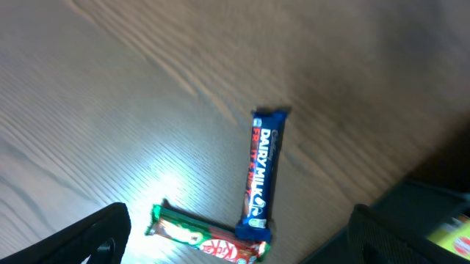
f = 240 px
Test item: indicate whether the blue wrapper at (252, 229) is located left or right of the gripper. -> Pretty sure it's right.
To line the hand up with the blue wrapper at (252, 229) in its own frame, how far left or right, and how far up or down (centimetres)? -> Go 1.7 centimetres right and 14.1 centimetres down.
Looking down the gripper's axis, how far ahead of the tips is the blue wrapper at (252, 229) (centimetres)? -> Roughly 11.8 centimetres ahead of the tips.
